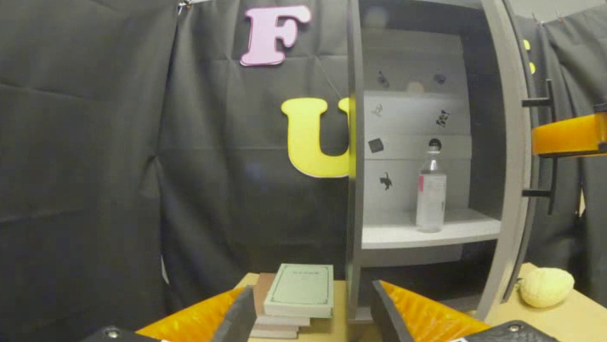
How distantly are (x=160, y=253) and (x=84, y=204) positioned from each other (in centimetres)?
39.7

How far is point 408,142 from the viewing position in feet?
2.481

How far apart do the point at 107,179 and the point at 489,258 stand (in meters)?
1.196

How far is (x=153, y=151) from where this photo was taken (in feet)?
3.272

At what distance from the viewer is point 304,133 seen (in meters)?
1.000

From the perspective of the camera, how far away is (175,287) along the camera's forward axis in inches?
40.68

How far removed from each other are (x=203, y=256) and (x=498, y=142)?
3.695ft

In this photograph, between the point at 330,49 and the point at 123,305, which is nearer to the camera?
the point at 123,305

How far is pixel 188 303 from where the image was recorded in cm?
104.6

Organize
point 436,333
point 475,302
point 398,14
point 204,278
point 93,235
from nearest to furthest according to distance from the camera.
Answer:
1. point 436,333
2. point 475,302
3. point 398,14
4. point 93,235
5. point 204,278

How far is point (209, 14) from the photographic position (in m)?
1.083

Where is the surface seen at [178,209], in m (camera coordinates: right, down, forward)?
(-0.514, 0.186, 1.022)

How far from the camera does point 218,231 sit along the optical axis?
1050 mm

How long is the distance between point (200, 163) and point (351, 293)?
795 millimetres

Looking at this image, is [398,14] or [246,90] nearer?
[398,14]

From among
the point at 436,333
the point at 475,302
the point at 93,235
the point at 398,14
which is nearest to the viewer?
the point at 436,333

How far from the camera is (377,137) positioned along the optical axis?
2.525 ft

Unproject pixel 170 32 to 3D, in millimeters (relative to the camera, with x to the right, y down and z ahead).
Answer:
(-671, -760, 1063)

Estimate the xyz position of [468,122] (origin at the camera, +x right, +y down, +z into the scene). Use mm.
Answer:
(513, -165, 718)

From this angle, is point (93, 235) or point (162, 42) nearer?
point (93, 235)

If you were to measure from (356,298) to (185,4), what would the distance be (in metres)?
1.612

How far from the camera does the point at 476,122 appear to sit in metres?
0.675

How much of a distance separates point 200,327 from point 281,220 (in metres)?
0.926
